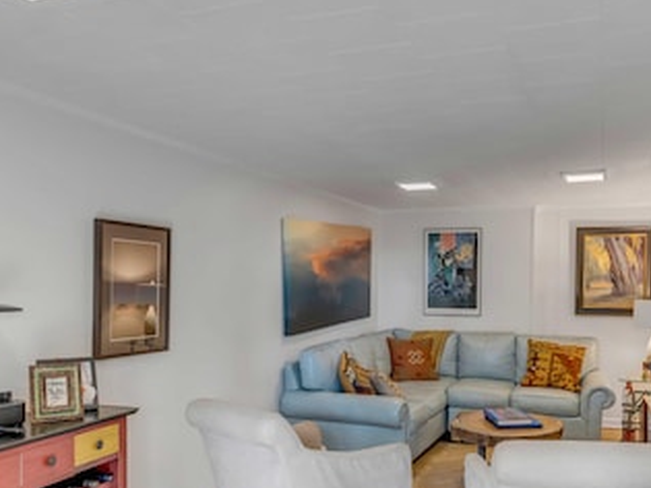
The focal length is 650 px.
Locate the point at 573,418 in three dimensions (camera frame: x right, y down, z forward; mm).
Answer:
(2024, 1426, 5098)

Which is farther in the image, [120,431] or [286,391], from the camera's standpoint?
[286,391]

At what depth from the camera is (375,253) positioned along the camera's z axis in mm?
7036

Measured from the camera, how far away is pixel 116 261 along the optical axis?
3358 mm

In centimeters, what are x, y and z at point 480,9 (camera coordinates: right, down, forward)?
(47, -70, 201)

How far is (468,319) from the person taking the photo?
6.74m

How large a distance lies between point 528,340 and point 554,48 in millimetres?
4254

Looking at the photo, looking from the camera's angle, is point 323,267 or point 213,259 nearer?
point 213,259

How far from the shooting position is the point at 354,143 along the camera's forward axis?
3809mm

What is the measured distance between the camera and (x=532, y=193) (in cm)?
561

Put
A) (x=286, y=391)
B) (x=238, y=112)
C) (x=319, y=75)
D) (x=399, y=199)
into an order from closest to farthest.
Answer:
1. (x=319, y=75)
2. (x=238, y=112)
3. (x=286, y=391)
4. (x=399, y=199)

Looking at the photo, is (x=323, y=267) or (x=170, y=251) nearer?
(x=170, y=251)

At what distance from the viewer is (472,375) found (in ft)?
20.4

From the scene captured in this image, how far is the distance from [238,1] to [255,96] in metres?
0.91

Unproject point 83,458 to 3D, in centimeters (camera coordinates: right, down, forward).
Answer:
(-97, 87, 262)

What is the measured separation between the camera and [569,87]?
271 cm

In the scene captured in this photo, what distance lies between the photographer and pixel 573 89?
9.00 ft

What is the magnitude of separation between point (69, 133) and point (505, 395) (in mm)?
3959

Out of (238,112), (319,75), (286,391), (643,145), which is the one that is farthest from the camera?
(286,391)

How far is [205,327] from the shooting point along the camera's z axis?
4042 mm

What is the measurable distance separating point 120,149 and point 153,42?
1260 millimetres

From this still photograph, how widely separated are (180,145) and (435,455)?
317 centimetres

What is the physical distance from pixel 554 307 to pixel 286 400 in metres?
3.14
